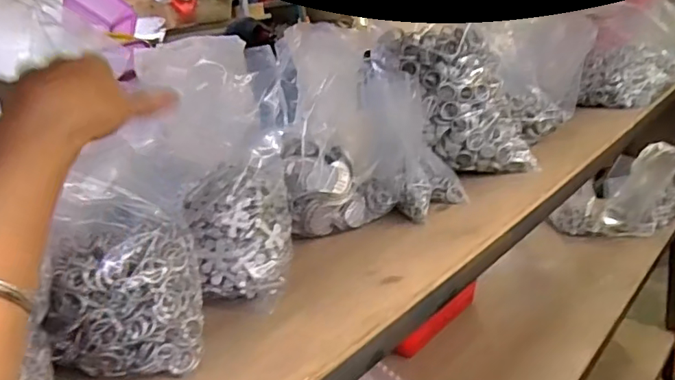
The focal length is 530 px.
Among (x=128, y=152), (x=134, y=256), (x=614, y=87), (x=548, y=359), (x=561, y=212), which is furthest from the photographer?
(x=561, y=212)

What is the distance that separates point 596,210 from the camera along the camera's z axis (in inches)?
58.29

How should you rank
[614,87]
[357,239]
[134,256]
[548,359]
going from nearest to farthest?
[134,256]
[357,239]
[548,359]
[614,87]

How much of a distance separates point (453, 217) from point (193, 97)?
0.429m

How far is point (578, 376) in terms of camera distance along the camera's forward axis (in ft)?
2.897

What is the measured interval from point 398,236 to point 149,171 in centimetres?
36.2

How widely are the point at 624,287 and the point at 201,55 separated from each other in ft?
3.089

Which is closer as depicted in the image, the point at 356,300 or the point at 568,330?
the point at 356,300

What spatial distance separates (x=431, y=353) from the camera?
990mm

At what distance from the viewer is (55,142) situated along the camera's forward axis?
0.971 feet

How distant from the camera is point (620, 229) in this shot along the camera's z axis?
4.470 ft

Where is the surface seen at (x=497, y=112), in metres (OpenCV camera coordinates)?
(0.233, -0.112, 0.776)

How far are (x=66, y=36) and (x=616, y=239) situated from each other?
1.279 metres

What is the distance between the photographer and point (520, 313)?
3.530ft

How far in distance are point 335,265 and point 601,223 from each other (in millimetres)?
1045

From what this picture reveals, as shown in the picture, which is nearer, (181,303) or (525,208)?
(181,303)

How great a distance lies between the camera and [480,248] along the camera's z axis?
577mm

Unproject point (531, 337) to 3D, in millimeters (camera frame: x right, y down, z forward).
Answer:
(364, 277, 1001)

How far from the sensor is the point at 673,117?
1410 millimetres

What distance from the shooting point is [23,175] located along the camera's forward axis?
28.1cm

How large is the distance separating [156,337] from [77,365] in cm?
7.1

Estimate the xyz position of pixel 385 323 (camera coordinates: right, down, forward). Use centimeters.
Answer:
(4.1, 11.5, 46.2)

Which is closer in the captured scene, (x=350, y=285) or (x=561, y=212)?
(x=350, y=285)
